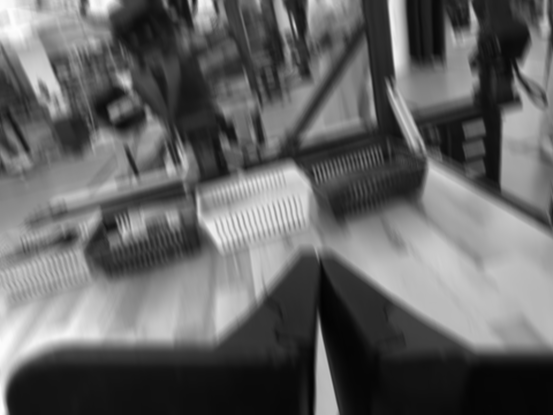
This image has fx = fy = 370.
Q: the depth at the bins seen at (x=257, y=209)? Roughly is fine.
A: about 48 cm
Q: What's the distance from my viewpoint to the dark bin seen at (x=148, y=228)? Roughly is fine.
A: about 51 cm
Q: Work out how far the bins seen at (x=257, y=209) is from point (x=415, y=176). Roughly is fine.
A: about 22 cm
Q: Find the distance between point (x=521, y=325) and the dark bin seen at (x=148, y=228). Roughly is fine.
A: about 44 cm
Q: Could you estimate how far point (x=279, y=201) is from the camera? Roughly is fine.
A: about 49 cm
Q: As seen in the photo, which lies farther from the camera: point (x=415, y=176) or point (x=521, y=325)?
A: point (x=415, y=176)
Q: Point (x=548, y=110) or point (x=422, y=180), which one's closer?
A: point (x=422, y=180)
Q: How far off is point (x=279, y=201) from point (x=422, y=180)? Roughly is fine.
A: about 20 cm
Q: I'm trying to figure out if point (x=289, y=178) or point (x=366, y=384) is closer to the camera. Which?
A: point (x=366, y=384)
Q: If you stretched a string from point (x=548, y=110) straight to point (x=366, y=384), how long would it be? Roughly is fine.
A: about 275 cm
